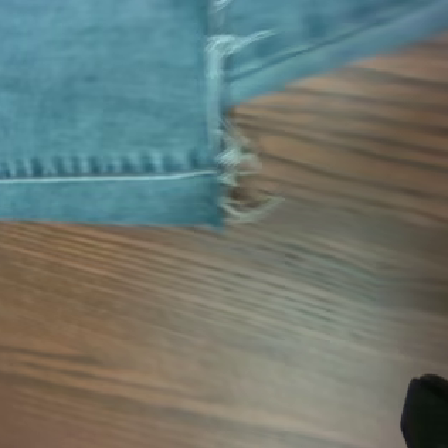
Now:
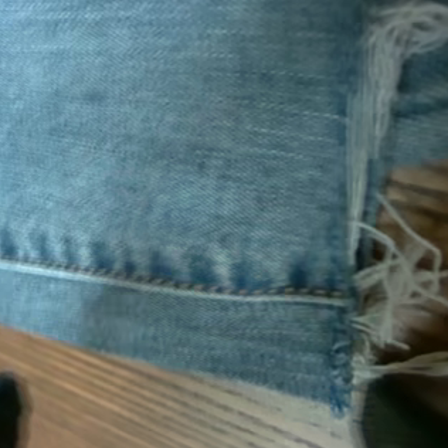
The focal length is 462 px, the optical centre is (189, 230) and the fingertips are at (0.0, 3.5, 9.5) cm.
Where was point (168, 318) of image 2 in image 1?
[133, 195]
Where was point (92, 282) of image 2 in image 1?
[90, 182]
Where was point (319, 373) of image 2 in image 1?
[207, 210]
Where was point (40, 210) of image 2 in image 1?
[58, 143]
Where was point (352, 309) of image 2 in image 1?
[218, 174]
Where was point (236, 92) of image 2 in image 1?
[158, 74]
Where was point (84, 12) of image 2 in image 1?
[84, 36]
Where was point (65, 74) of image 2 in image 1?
[75, 67]
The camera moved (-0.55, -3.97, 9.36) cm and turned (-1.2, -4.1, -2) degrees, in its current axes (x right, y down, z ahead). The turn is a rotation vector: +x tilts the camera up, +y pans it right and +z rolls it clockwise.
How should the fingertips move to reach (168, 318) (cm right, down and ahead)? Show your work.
Match in image 1: (133, 195)
Lens distortion: small
Without the rotation = (133, 195) rotated by (1.2, 4.1, 2) degrees = (168, 184)
Disparity in y = 184 - 318 = -134 px
Pixels from centre = 184 - 230 = -46 px
Depth = (focal length * move down - pixels from centre * move ahead) / disparity = (462 * (-3.97) - (-46) * 9.36) / (-134) = (-1834.14 - (-430.56)) / (-134) = -1403.58 / (-134) = 10.5 cm
Right of the camera = (x - centre x) * depth / focal length = (168 - 189) * 10.5 / 462 = -0.5 cm
Down from the camera = (y - centre y) * depth / focal length = (318 - 230) * 10.5 / 462 = 2.0 cm
From the fingertips = (right, down, depth) - fingertips = (-0.5, 2.0, 10.5) - (0.0, 3.5, 9.5) = (-0.5, -1.5, 1.0) cm
Would the fingertips close on that exact spot? maybe
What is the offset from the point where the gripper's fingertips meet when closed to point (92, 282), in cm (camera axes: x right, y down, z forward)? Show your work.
Match in image 1: (90, 182)
Lens distortion: small
Without the rotation = (90, 182) rotated by (1.2, 4.1, 2) degrees = (126, 170)
Disparity in y = 170 - 282 = -112 px
Pixels from centre = 170 - 230 = -60 px
Depth = (focal length * move down - pixels from centre * move ahead) / disparity = (462 * (-3.97) - (-60) * 9.36) / (-112) = (-1834.14 - (-561.6)) / (-112) = -1272.54 / (-112) = 11.4 cm
Right of the camera = (x - centre x) * depth / focal length = (92 - 189) * 11.4 / 462 = -2.4 cm
Down from the camera = (y - centre y) * depth / focal length = (282 - 230) * 11.4 / 462 = 1.3 cm
From the fingertips = (right, down, depth) - fingertips = (-2.4, 1.3, 11.4) - (0.0, 3.5, 9.5) = (-2.4, -2.2, 1.9) cm
Would the fingertips close on that exact spot? no
